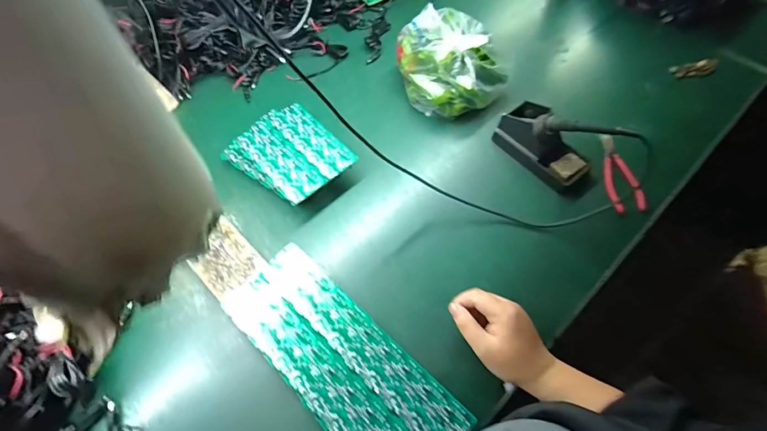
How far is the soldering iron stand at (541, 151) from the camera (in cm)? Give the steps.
Endpoints: (505, 113), (583, 176)
Actual size ≈ 16.0 cm
Apparent size = √((583 − 505)² + (176 − 113)²) = 100 px
Focal length ≈ 390 px
Distance from the camera = focal length × actual size ÷ apparent size = 390 × 16.0 ÷ 100 = 62.4 cm
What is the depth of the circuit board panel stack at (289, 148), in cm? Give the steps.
Endpoints: (254, 121), (324, 185)
Actual size ≈ 15.5 cm
Apparent size = √((324 − 254)² + (185 − 121)²) = 95 px
Distance from the camera = focal length × actual size ÷ apparent size = 390 × 15.5 ÷ 95 = 63.6 cm
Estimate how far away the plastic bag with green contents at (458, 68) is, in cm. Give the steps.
Endpoints: (451, 7), (451, 118)
Actual size ≈ 19.6 cm
Apparent size = 118 − 7 = 111 px
Distance from the camera = focal length × actual size ÷ apparent size = 390 × 19.6 ÷ 111 = 68.9 cm
